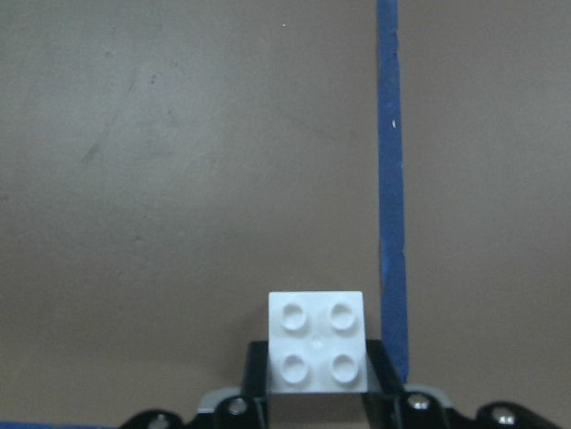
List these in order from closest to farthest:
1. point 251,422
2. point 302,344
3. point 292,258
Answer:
point 251,422, point 302,344, point 292,258

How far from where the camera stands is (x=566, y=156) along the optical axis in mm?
180

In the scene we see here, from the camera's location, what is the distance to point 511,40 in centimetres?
19.5

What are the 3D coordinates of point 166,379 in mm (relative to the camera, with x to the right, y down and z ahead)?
(-43, 59, 156)

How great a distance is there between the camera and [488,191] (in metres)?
0.176

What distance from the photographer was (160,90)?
0.617ft

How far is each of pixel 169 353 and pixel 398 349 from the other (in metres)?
0.084

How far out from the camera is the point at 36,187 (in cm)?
17.6

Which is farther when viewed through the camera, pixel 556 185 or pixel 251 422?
pixel 556 185

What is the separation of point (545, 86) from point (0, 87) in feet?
0.784

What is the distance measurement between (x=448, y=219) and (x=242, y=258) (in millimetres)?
83

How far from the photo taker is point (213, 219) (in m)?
0.172

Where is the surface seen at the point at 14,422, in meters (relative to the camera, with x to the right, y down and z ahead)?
(-0.096, 0.073, 0.152)

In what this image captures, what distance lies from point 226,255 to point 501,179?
4.54 inches

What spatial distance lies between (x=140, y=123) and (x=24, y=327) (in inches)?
3.59

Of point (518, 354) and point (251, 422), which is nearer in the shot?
point (251, 422)

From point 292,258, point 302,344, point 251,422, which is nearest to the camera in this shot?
point 251,422

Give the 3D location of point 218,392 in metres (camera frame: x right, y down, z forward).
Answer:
(-0.024, 0.063, 0.155)

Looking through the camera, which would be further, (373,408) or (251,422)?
(373,408)

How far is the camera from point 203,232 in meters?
0.171

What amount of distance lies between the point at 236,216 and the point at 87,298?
0.064m

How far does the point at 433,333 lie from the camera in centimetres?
16.1

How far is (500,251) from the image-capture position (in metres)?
0.169
